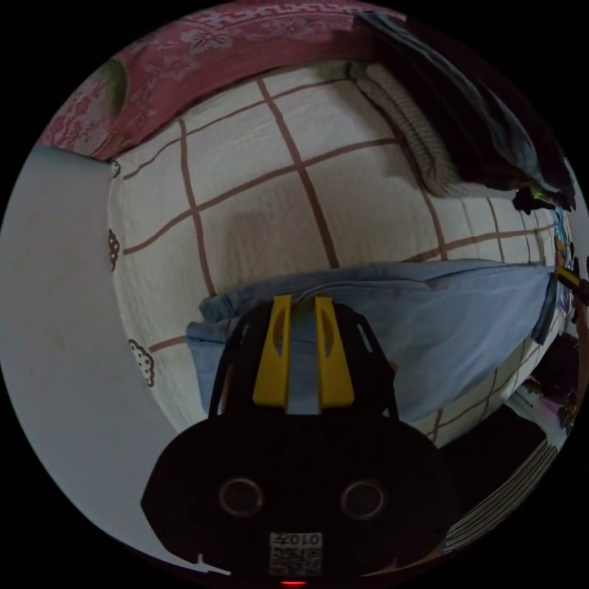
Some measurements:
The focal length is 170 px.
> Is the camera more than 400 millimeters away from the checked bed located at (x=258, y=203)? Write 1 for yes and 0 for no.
0
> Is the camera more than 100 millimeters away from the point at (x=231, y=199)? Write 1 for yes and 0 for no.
1
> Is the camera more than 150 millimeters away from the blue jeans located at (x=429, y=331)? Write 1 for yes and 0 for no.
1
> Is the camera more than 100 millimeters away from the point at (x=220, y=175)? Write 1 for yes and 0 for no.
1
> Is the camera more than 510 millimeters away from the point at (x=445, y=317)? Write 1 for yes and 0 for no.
0
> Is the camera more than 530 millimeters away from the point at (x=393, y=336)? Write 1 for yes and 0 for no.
0
